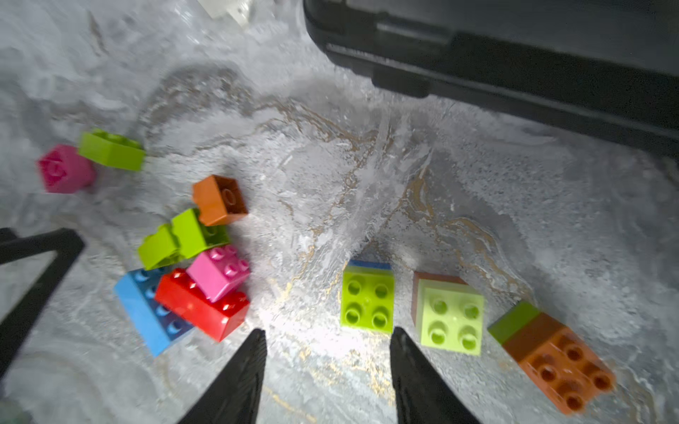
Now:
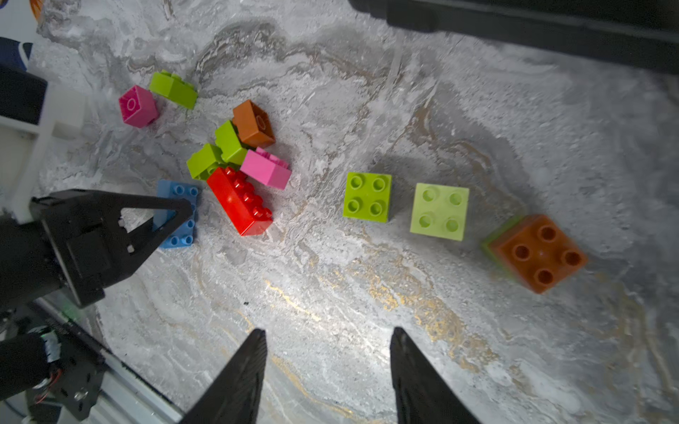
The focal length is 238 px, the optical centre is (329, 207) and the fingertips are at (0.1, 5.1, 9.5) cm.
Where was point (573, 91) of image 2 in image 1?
[573, 166]
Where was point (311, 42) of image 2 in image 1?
[283, 96]
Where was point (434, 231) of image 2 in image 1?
[449, 347]
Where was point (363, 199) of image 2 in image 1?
[363, 306]
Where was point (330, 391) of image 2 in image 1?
out of view
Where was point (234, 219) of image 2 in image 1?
[201, 324]
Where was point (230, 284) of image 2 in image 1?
[205, 382]
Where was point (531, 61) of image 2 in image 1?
[529, 131]
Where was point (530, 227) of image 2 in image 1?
[553, 342]
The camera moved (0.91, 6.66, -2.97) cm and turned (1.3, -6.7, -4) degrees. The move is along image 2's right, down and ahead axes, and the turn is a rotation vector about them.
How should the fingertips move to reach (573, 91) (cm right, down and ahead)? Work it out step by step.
Same point in image 1: (573, 166)
Lens distortion: small
Corrected for the turn = (573, 166) rotated by (-1.3, 6.7, 4) degrees = (640, 187)
Parallax in y = 187 - 91 = 96 px
Pixels from centre = 187 - 207 = -20 px
Depth = (focal length × move down - pixels from centre × move ahead) / parallax = (238 × 6.66 - (-20) × (-2.97)) / 96 = (1585.08 - 59.4) / 96 = 1525.68 / 96 = 15.9 cm
Right of the camera ≈ 16.4 cm
Down from the camera ≈ -7.2 cm
From the fingertips = (right, down, depth) - fingertips = (16.4, -7.2, 15.9) - (0.1, 5.1, 9.5) = (16.3, -12.3, 6.4) cm
If I closed now, would that point be between the fingertips? no
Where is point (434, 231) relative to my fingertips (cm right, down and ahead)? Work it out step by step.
Same point in image 1: (449, 347)
Lens distortion: small
Corrected for the turn = (449, 347) rotated by (-1.3, 6.7, 4) degrees = (477, 374)
Parallax in y = 374 - 231 = 143 px
Pixels from centre = 374 - 207 = 167 px
Depth = (focal length × move down - pixels from centre × move ahead) / parallax = (238 × 6.66 - 167 × (-2.97)) / 143 = (1585.08 - (-495.99)) / 143 = 2081.07 / 143 = 14.6 cm
Right of the camera = (x - centre x) × depth / focal length = (434 - 329) × 14.6 / 238 = 6.4 cm
Down from the camera = (y - centre y) × depth / focal length = (231 - 207) × 14.6 / 238 = 1.5 cm
From the fingertips = (right, down, depth) - fingertips = (6.4, 1.5, 14.6) - (0.1, 5.1, 9.5) = (6.3, -3.6, 5.1) cm
If I closed now, would that point be between the fingertips? no
